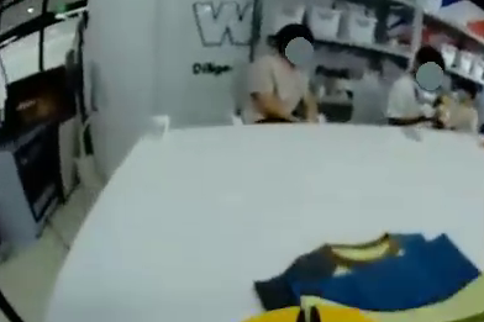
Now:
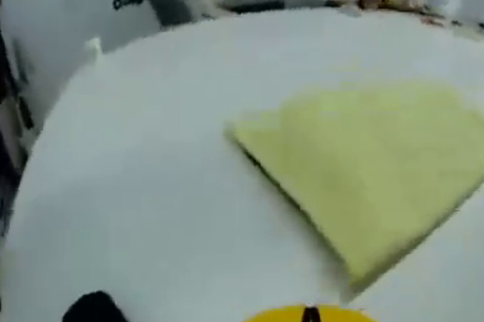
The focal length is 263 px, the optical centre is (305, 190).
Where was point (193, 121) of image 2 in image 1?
[234, 271]
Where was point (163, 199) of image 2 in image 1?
out of view
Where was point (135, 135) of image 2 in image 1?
[180, 264]
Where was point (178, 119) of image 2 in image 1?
[221, 262]
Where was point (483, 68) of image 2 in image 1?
out of view
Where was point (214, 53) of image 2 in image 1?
[270, 179]
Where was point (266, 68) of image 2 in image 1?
[314, 217]
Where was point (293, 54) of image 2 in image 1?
[344, 201]
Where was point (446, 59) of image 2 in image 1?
out of view
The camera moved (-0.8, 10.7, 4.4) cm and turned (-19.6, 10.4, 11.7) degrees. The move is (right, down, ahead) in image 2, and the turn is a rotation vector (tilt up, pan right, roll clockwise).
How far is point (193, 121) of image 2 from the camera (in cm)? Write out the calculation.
Match in image 1: (234, 271)
Lens distortion: too large to triangulate
Estimated depth ≈ 30.9 cm
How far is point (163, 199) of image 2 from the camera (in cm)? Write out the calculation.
Match in image 1: out of view, so can't triangulate
Estimated depth ≈ 22.0 cm
